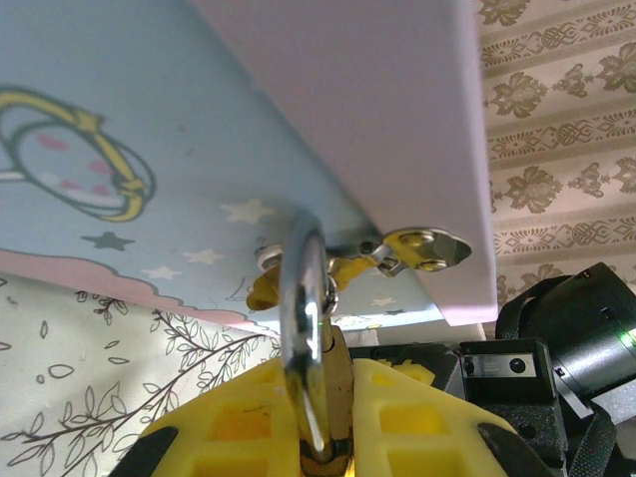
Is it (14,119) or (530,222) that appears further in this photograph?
(530,222)

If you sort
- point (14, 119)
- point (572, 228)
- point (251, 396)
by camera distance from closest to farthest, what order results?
point (14, 119) < point (251, 396) < point (572, 228)

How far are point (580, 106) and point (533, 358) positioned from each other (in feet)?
1.72

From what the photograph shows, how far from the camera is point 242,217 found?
69 millimetres

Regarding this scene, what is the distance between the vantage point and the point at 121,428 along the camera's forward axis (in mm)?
93

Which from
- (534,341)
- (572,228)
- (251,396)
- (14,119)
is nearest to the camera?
(14,119)

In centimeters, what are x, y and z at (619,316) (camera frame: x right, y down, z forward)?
(14.9, 3.9, 18.9)

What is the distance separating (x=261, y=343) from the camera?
0.501 feet

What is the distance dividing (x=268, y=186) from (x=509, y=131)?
0.60 meters

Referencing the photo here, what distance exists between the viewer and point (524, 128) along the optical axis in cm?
56.1

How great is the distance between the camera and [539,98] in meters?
0.56

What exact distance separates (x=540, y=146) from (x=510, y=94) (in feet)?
0.29

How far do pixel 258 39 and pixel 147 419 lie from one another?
9.9 cm

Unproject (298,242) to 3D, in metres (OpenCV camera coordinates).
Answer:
(-0.003, 0.001, 0.065)

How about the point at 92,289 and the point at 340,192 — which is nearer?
the point at 340,192

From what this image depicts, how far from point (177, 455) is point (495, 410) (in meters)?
0.14

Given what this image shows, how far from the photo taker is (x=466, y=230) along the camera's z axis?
0.08 metres

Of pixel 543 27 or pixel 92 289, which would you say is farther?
pixel 543 27

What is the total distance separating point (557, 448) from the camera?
0.14 meters

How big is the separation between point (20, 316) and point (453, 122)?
8.7cm

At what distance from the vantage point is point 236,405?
72 mm

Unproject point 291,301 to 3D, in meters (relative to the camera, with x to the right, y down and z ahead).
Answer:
(-0.004, 0.010, 0.062)

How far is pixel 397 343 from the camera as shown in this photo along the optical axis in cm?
18.9
